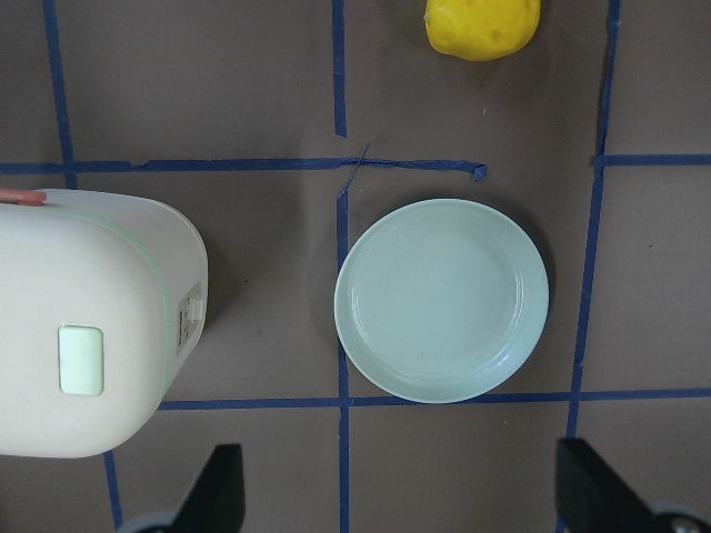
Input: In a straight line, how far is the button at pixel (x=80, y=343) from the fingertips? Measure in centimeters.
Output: 23.3
